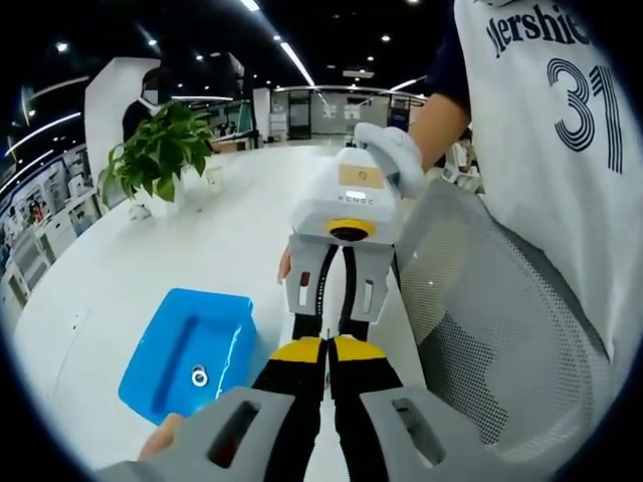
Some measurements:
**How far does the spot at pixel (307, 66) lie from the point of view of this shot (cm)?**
391.1

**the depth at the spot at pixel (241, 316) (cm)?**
22.4

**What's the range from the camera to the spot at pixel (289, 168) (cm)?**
91.9

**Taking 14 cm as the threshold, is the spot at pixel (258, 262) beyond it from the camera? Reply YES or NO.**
YES.

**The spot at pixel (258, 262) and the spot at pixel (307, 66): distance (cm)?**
565.9

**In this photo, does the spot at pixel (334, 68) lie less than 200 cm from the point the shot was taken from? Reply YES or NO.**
NO.

